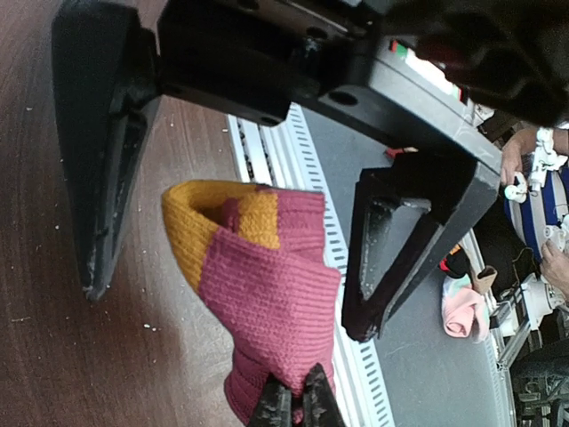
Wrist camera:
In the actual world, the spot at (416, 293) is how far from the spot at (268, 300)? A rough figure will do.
Approximately 43 cm
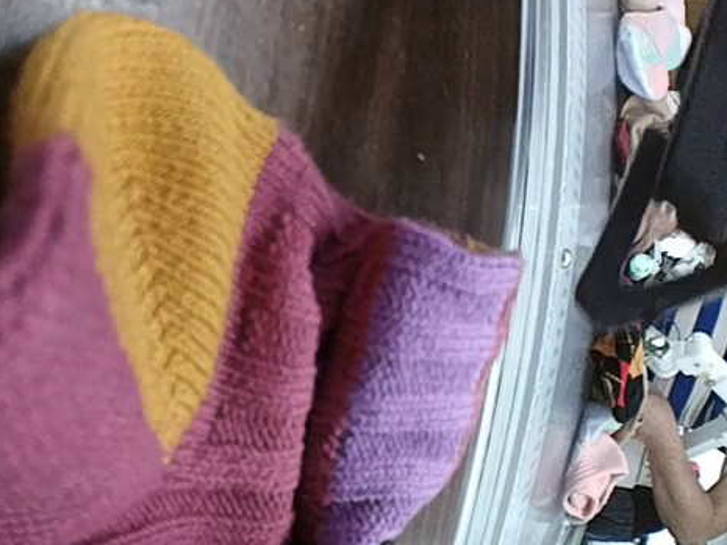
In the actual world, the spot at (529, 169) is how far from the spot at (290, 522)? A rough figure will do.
Approximately 17 cm
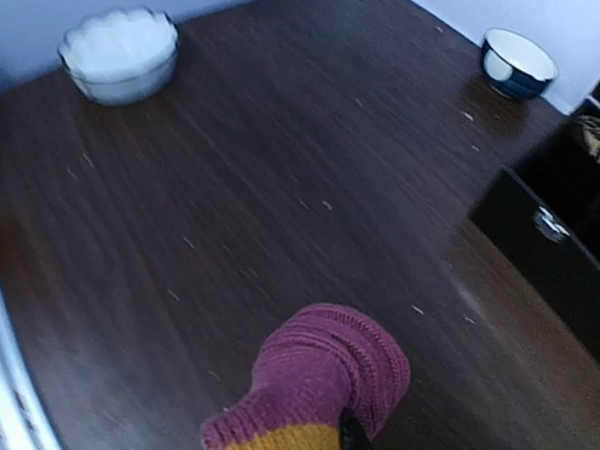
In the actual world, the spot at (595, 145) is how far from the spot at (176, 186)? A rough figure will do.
Approximately 45 cm
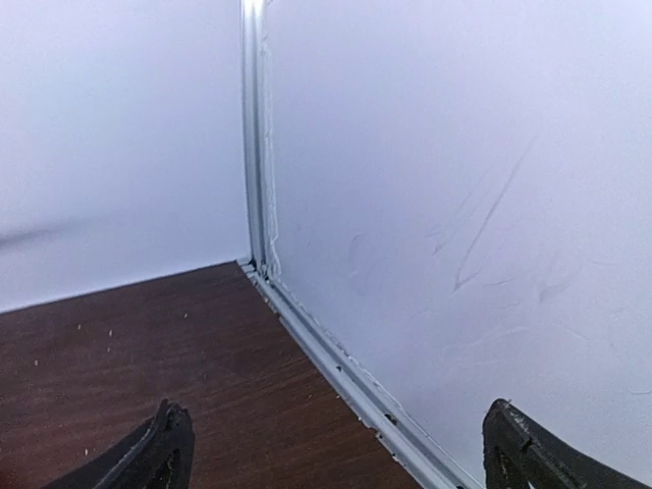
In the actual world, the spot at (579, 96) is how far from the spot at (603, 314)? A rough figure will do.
Approximately 12 cm
